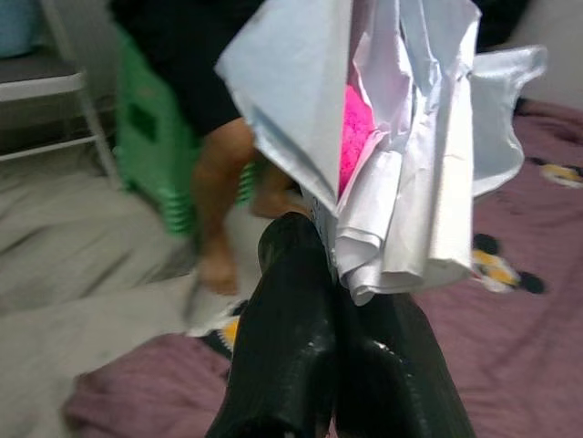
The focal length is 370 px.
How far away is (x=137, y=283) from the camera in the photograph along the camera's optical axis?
0.946 metres

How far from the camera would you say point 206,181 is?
83.4 cm

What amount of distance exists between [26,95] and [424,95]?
3.628 ft

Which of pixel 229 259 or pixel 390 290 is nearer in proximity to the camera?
pixel 390 290

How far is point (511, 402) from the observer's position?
38.8 centimetres

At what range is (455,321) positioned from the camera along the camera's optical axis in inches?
18.31

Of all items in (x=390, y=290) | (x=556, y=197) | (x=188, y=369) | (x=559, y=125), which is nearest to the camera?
(x=390, y=290)

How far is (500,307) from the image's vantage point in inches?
19.66

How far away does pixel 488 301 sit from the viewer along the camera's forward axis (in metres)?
0.504

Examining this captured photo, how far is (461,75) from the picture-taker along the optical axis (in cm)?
7.3

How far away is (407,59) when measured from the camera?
0.075 meters

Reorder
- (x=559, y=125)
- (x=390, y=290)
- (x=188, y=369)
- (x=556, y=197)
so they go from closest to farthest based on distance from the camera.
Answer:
(x=390, y=290) < (x=188, y=369) < (x=556, y=197) < (x=559, y=125)

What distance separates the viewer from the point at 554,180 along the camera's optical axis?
829 mm

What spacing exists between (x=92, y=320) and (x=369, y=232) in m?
0.970

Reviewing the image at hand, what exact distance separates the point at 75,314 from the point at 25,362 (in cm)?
13.0

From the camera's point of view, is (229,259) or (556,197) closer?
(556,197)

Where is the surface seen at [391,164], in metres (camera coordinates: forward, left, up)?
(0.067, -0.018, 0.009)

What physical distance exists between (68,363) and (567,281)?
0.978 m

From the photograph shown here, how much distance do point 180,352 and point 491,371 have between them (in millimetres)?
344

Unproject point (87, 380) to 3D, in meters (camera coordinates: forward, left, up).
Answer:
(0.392, 0.217, -0.175)

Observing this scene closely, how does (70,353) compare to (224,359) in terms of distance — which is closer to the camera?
(224,359)

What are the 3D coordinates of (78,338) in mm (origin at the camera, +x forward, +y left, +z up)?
(843, 486, -279)

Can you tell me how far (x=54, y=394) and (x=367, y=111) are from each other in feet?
3.216
